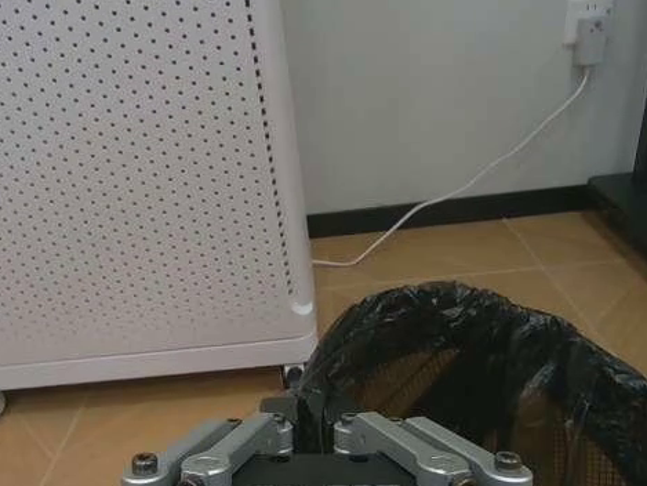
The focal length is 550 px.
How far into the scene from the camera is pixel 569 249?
1.094 m

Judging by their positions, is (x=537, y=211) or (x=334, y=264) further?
(x=537, y=211)

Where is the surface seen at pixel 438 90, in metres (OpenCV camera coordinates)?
(0.226, -0.302, 1.129)

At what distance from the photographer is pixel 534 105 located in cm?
114.7

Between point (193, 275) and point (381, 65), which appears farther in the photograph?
point (381, 65)

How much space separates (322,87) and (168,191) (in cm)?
56.9

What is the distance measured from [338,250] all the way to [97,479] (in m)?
0.681

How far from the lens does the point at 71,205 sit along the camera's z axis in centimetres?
63.9

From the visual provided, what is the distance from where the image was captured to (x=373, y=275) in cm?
107.5

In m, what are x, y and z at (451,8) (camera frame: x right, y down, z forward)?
(0.237, -0.435, 1.066)

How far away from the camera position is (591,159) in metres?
1.198

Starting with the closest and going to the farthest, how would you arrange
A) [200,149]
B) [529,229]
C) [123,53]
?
[123,53] → [200,149] → [529,229]

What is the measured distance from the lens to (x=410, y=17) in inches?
42.14

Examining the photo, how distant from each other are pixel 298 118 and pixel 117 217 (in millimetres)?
572

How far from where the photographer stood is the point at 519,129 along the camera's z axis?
1167 mm

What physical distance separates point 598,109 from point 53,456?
3.844 ft

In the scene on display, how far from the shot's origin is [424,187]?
121.6cm

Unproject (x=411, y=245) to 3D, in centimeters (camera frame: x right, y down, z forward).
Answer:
(18.5, 0.7, 117.4)

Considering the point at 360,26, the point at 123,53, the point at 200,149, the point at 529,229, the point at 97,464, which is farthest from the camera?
the point at 529,229

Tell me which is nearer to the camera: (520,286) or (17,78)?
(17,78)

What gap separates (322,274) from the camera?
109.3cm

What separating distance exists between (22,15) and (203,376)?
0.541m

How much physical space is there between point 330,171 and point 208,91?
616mm
